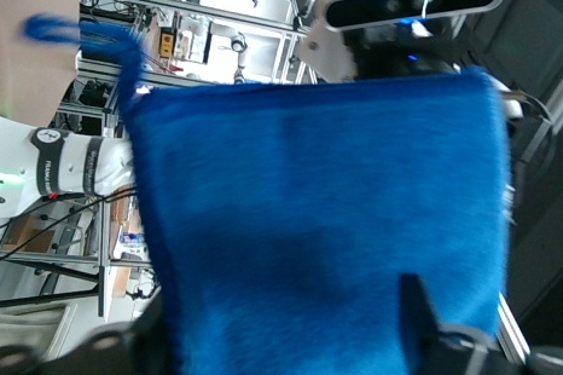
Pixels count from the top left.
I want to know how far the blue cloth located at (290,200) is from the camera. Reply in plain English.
The blue cloth located at (290,200) sits 5.4 inches from the camera.
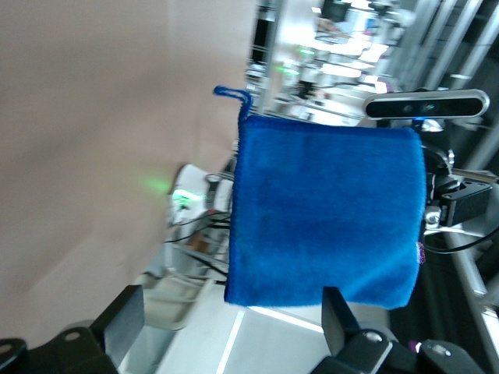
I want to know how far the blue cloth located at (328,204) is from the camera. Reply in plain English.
The blue cloth located at (328,204) sits 8.0 inches from the camera.
